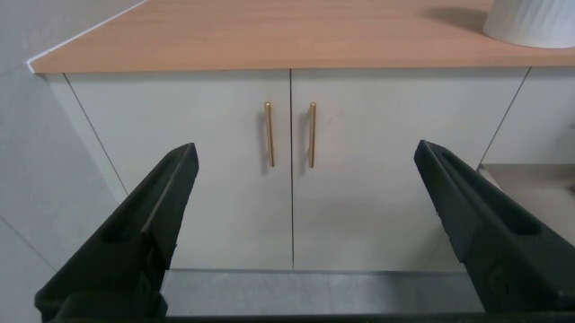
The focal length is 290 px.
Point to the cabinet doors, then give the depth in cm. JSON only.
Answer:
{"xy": [377, 179], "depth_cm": 68.7}

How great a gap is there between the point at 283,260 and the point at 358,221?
0.29m

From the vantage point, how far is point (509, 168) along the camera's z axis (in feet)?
2.34

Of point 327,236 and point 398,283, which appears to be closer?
point 327,236

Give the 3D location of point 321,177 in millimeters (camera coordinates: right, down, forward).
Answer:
(81, 28, 687)

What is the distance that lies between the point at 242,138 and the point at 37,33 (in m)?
0.41

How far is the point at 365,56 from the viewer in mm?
496

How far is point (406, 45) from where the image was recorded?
54.4cm

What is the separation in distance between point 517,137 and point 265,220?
606 mm

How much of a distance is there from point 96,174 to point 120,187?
0.207 ft

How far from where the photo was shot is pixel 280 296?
3.368 ft

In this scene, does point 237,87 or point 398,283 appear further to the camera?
point 398,283

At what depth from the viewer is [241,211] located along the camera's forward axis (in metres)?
0.78

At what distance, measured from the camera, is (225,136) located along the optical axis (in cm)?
61.2

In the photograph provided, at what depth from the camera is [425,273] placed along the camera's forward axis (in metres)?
1.06

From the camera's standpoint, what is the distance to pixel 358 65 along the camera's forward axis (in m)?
0.49

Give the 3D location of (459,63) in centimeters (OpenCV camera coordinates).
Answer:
(29.1, -17.2, 49.0)
